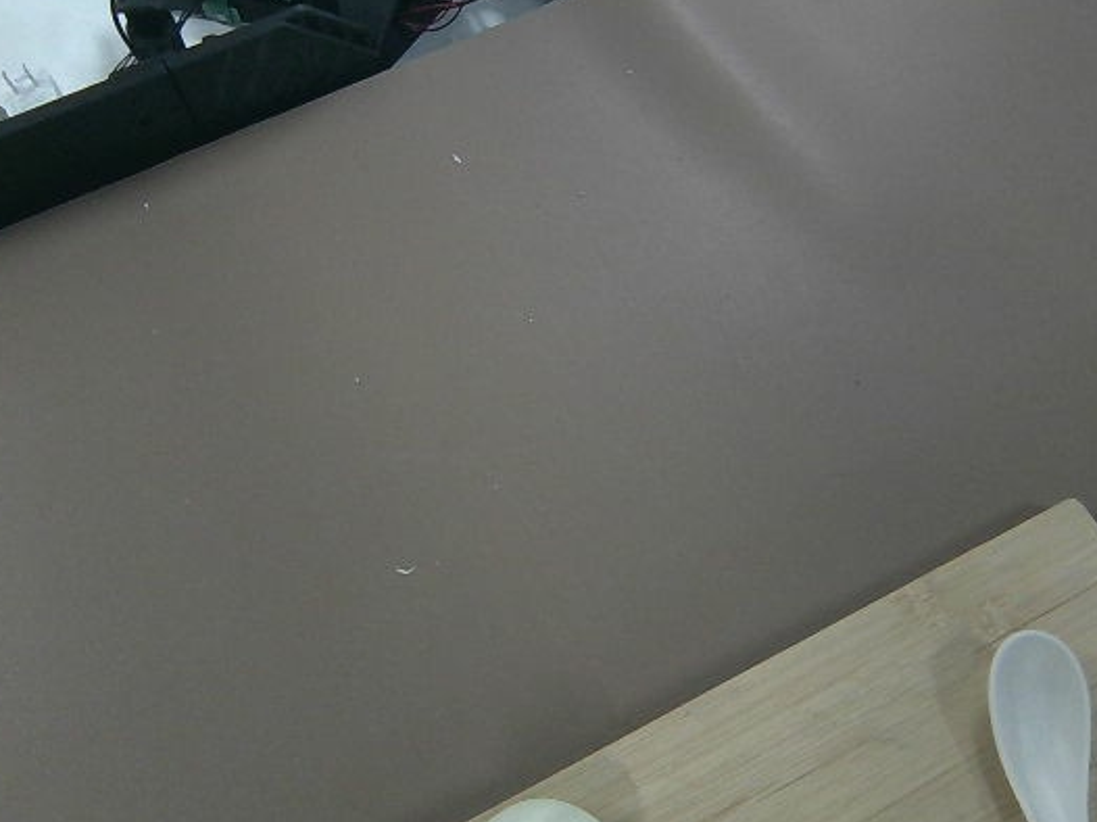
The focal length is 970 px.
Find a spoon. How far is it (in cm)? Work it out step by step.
Location: (1045, 724)
Endpoints: (993, 735), (1091, 735)
Size in pixels = 1091 − 993 = 98 px
Real size ≈ 3.6 cm
Distance = focal length × real size / size in pixels = 970 × 3.6 / 98 = 35.6 cm
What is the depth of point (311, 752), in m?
0.38
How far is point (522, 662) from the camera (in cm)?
39.2
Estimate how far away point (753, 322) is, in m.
0.47
